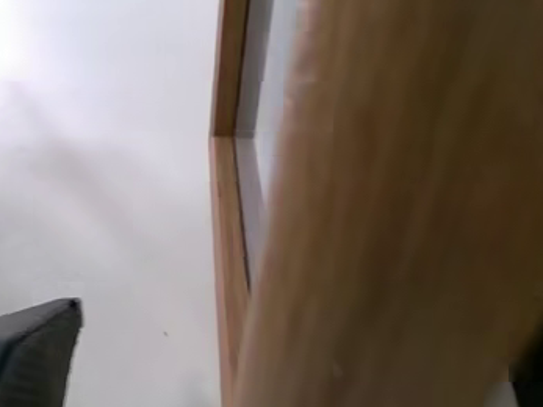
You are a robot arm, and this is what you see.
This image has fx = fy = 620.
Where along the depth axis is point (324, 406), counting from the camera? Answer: 3in
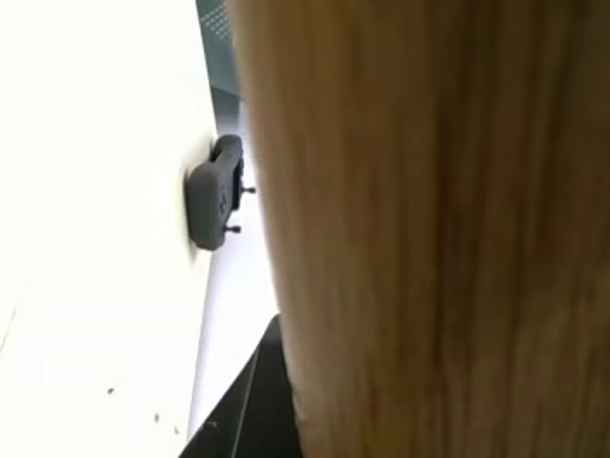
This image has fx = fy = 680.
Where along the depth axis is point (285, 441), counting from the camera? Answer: 3in
